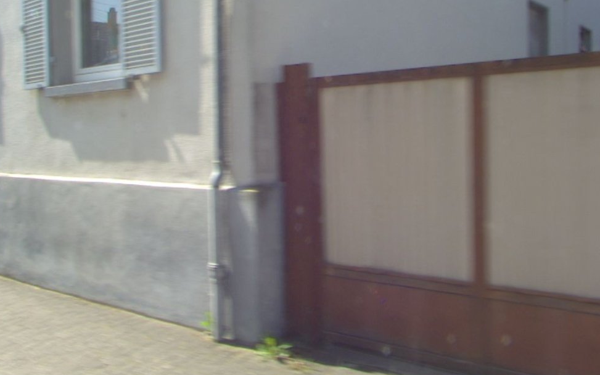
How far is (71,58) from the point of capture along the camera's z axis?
229 inches

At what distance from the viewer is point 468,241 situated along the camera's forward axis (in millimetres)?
3700

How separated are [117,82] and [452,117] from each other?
3.19 metres

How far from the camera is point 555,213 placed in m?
3.43

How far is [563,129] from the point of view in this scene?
336 centimetres

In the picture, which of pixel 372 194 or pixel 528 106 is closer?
pixel 528 106

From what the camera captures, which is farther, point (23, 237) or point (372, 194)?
point (23, 237)

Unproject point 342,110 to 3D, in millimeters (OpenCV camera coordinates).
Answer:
(289, -510, 4139)

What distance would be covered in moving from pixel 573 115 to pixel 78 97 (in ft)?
13.9

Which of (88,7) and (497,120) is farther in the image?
(88,7)

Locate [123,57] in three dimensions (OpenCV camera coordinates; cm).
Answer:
(-171, -120, 573)

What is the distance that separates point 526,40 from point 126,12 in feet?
19.3

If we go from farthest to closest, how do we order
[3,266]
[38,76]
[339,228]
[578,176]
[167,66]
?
[3,266]
[38,76]
[167,66]
[339,228]
[578,176]

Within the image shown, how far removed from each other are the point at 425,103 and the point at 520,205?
82 cm

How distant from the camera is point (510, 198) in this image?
11.6 ft

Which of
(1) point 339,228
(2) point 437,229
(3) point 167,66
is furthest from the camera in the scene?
(3) point 167,66

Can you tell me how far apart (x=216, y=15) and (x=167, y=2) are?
675 mm

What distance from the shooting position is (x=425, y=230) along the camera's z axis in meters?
3.88

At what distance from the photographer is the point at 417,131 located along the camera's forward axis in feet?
12.6

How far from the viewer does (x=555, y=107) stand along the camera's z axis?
3.38 meters

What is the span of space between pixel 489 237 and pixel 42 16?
467 cm

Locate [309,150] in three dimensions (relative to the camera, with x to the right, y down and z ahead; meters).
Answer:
(0.06, -0.25, 4.25)

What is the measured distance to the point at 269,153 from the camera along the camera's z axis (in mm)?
4386
